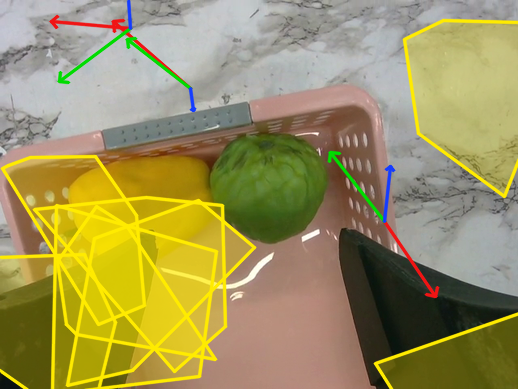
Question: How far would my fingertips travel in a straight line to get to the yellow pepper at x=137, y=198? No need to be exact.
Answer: 3 in

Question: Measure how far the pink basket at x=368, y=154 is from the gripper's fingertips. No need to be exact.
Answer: 3 in

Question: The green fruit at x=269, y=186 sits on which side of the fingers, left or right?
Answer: right

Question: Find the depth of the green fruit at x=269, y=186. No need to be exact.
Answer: 7 in

